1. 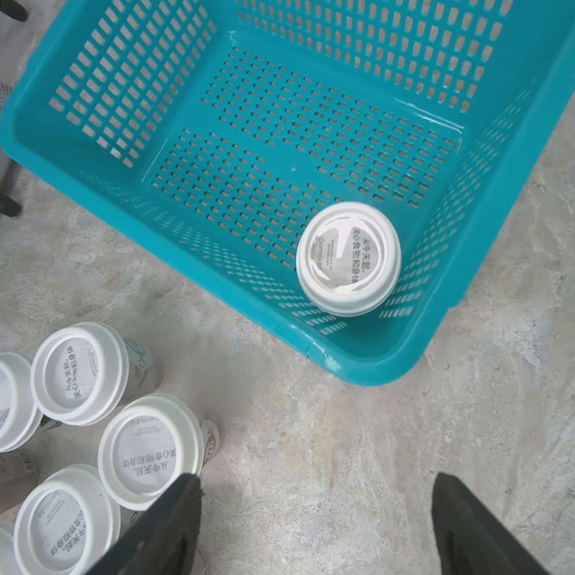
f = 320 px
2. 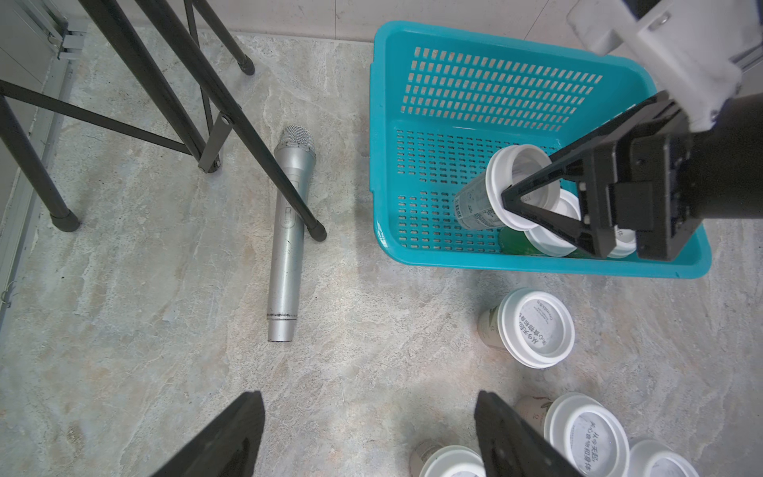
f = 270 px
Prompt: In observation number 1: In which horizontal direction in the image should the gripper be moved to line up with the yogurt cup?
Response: Left

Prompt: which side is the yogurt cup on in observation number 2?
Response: Right

